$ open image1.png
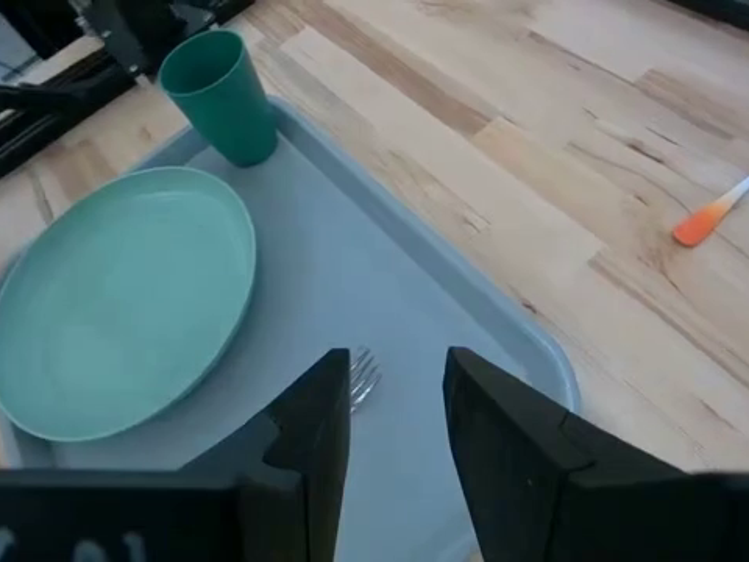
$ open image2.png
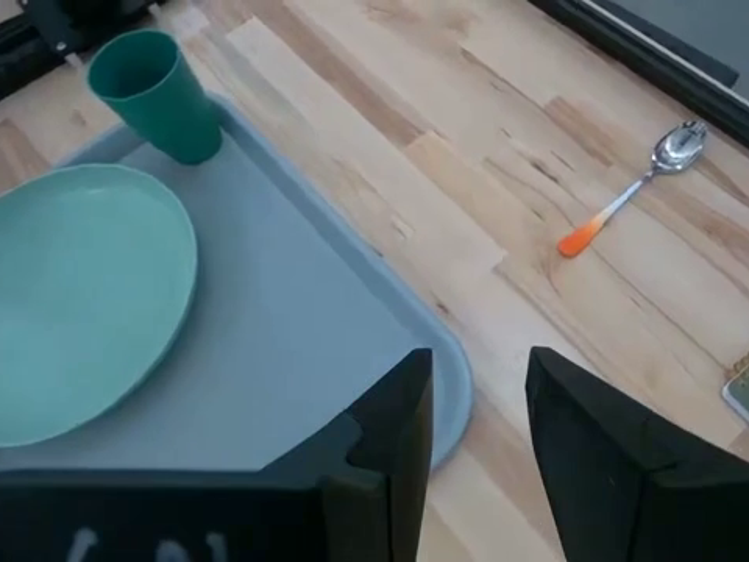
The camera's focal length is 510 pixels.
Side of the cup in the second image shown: left.
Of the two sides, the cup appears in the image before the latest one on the left.
